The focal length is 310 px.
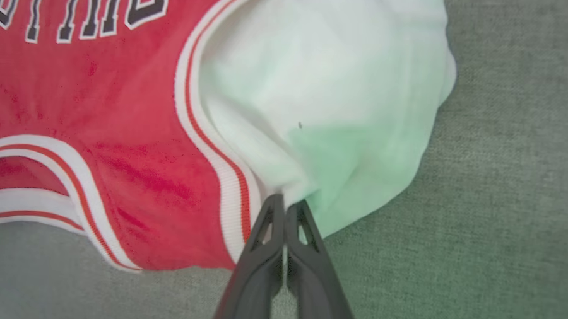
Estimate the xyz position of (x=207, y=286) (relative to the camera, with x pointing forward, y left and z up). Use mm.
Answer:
(150, 36, -61)

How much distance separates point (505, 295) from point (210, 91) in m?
0.130

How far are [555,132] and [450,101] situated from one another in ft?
0.124

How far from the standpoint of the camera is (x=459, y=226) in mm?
119

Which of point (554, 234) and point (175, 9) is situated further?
point (175, 9)

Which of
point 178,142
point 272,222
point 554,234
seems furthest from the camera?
point 178,142

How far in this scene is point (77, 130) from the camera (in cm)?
17.4

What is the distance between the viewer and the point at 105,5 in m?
0.175

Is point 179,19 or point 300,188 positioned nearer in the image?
point 300,188

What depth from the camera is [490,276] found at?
0.375 feet

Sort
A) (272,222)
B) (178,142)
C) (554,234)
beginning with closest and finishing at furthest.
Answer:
(272,222), (554,234), (178,142)

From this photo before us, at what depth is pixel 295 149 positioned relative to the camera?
10.9 centimetres

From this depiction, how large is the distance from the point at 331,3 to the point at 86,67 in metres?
0.149

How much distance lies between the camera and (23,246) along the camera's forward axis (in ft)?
0.670

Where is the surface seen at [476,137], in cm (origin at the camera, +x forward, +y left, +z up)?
(12.0, -7.4, 0.8)

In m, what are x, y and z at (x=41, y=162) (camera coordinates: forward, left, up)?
(0.173, 0.138, -0.002)

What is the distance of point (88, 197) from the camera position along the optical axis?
0.154 metres

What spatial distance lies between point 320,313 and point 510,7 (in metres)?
0.137

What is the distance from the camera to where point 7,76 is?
19.9 centimetres

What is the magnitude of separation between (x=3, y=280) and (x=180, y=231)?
17.4cm

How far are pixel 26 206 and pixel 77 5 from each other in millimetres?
129

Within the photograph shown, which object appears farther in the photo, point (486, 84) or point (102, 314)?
point (102, 314)

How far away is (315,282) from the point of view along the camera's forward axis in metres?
0.068
